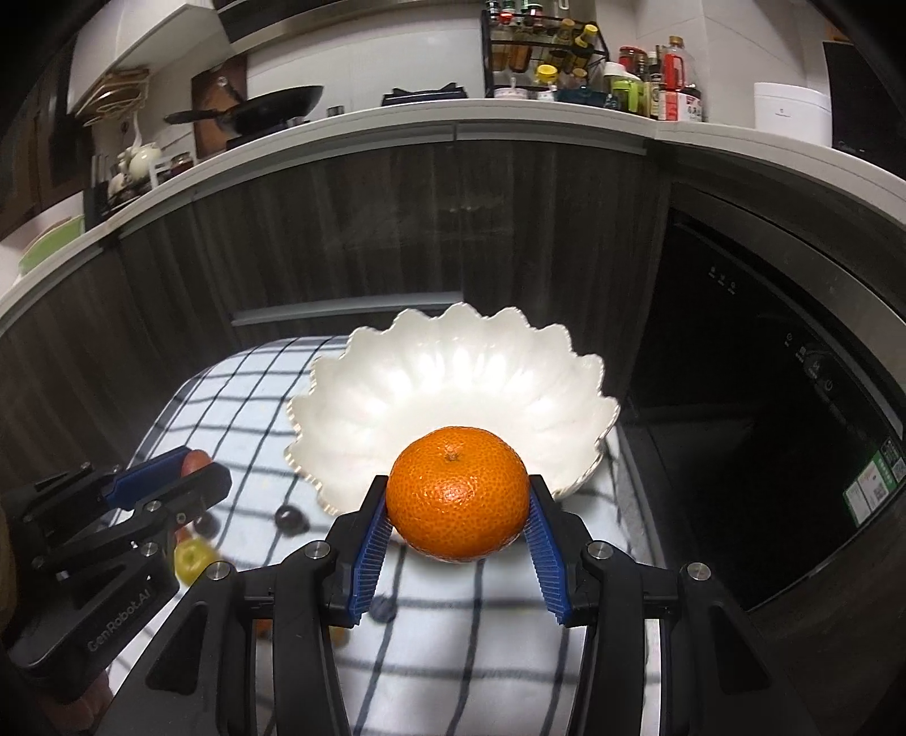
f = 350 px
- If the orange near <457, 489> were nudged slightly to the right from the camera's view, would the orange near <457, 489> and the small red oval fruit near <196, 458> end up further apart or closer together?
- Further apart
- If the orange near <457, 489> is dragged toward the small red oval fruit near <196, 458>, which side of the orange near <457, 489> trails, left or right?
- Right
